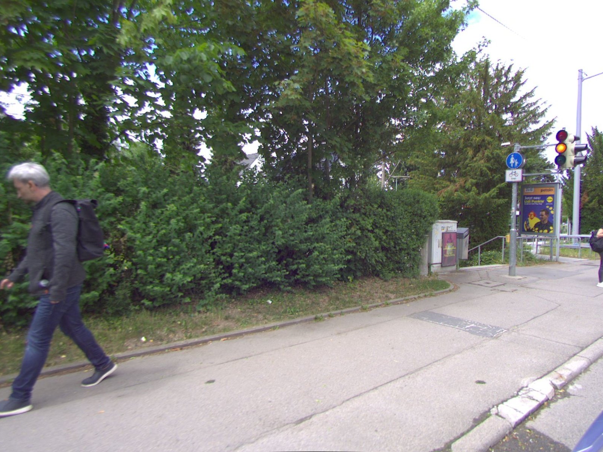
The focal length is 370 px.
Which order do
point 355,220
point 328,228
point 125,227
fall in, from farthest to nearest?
1. point 355,220
2. point 328,228
3. point 125,227

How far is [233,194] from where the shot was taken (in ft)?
19.0

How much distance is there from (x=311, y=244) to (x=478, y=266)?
7.07 meters

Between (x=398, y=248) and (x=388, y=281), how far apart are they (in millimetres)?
979

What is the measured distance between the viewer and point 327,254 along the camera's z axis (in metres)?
7.35

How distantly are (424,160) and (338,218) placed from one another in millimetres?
9024

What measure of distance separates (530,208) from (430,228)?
8244 millimetres

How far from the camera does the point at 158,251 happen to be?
499cm

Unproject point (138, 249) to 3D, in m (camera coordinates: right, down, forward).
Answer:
(-2.06, 0.28, 4.84)

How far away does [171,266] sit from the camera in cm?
507

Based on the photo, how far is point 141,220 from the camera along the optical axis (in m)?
4.72

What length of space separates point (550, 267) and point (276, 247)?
9727 mm

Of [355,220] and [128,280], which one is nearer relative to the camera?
[128,280]

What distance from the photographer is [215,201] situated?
18.9 ft

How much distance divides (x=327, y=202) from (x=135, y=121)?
3.34m

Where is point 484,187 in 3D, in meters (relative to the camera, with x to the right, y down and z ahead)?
(6.56, -1.32, 13.14)

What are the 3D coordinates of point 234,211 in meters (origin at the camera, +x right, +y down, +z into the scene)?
(-0.99, -0.21, 5.59)

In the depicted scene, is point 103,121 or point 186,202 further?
point 103,121

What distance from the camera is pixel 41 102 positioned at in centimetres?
520

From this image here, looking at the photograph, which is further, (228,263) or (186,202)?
(228,263)

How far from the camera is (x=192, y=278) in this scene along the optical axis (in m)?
5.54

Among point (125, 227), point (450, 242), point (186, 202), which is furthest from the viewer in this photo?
point (450, 242)

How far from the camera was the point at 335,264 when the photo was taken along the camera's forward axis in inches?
269
